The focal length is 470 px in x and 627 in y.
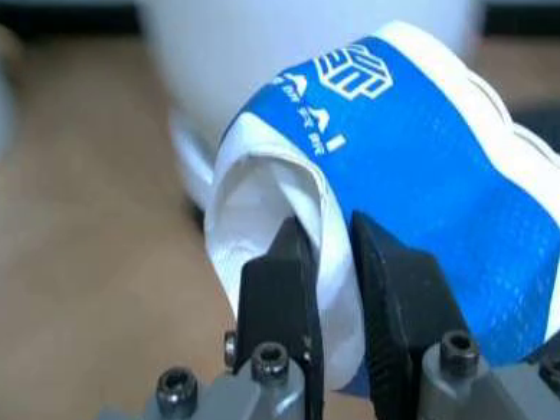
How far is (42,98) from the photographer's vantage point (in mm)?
962

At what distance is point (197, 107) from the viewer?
20.66 inches

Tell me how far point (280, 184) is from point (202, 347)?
0.46m

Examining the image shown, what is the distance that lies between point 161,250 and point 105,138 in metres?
0.28

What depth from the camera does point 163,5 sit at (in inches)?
19.20

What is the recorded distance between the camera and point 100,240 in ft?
2.27

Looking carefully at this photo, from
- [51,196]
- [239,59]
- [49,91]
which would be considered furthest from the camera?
[49,91]

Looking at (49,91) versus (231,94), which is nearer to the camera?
(231,94)

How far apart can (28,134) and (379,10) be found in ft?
2.42

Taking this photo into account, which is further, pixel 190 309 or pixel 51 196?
pixel 51 196

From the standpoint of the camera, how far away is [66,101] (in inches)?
37.32

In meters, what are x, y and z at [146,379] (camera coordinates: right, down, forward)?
(-0.159, 0.150, 0.541)

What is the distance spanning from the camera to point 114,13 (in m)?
1.07

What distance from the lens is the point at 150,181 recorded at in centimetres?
76.3

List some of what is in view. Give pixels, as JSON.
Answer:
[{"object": "crushed blue-white can", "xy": [413, 183]}]

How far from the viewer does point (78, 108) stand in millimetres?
923

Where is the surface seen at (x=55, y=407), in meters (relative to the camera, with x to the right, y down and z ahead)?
(-0.262, 0.173, 0.530)

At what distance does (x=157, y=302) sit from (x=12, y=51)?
72.2 cm
